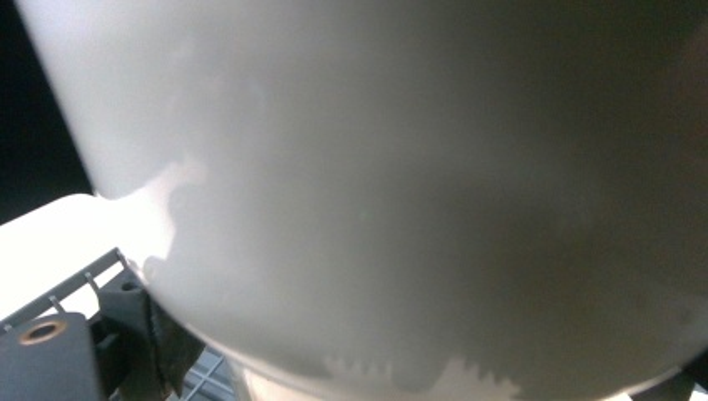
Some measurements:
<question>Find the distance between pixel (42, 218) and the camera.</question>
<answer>about 42.4 cm</answer>
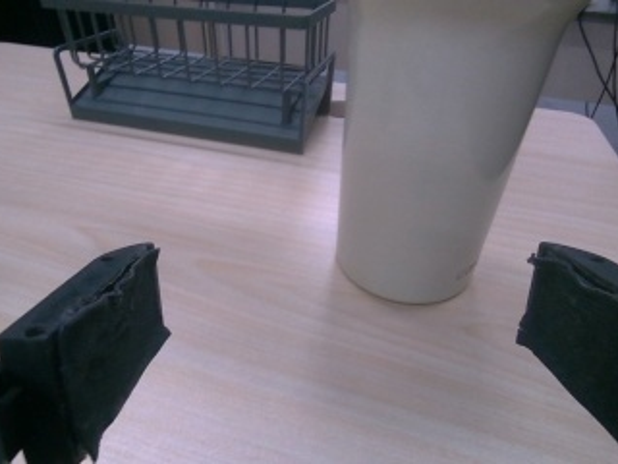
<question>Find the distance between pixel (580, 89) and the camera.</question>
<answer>about 138.7 cm</answer>
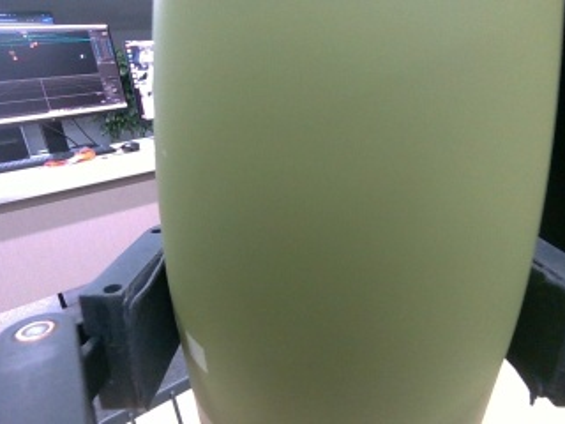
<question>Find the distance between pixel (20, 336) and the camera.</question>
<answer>about 6.3 cm</answer>
